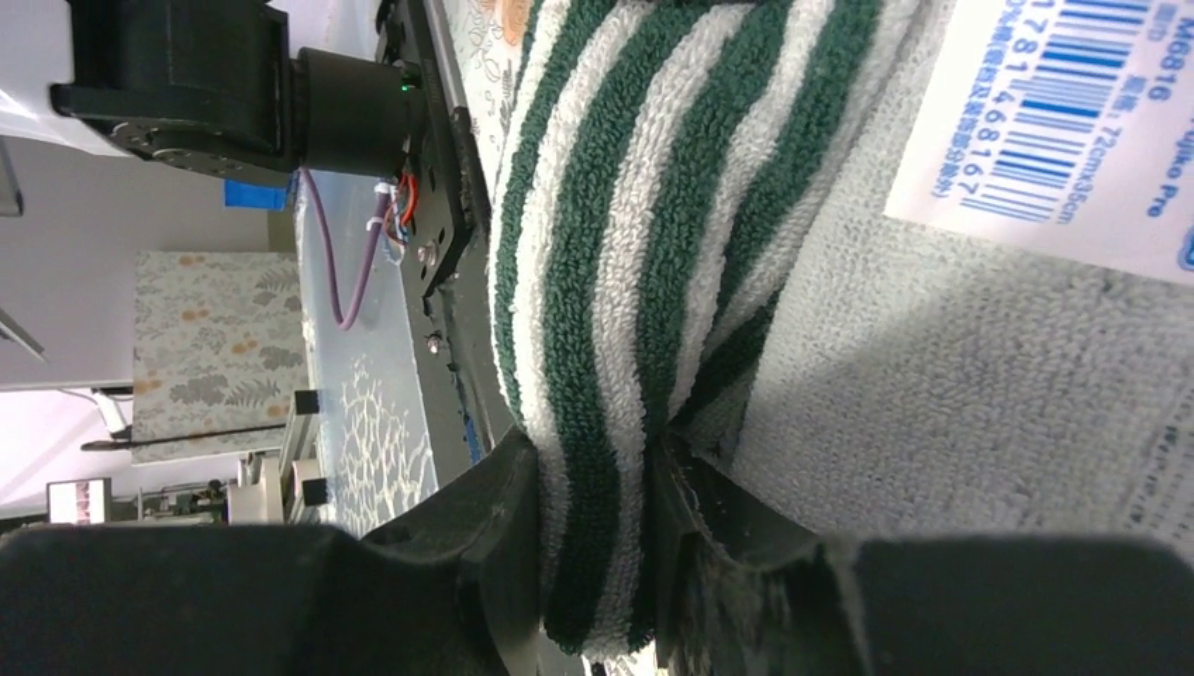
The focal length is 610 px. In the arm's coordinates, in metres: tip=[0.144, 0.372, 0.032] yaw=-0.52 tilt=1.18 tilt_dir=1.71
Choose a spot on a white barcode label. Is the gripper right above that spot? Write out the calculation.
White barcode label: at (1070, 114)
Going straight down, the gripper lands at: (697, 405)
Error right in the image ~ 0.085 m
Error up in the image ~ 0.055 m
Image right, in the arm's axes = (cos(yaw), sin(yaw)) = (cos(-0.52), sin(-0.52)) = (0.868, -0.497)
Image up, in the arm's axes = (-sin(yaw), cos(yaw)) = (0.497, 0.868)
Move = error right * image right + error up * image up = 0.085 * (0.868, -0.497) + 0.055 * (0.497, 0.868) = (0.101, 0.005) m
Target = tip + move = (0.144, 0.372) + (0.101, 0.005) = (0.245, 0.377) m
Distance to move = sqrt(0.101**2 + 0.005**2) = 0.101 m
Lined up (within 0.02 m)? 0.101 >= 0.02, so no
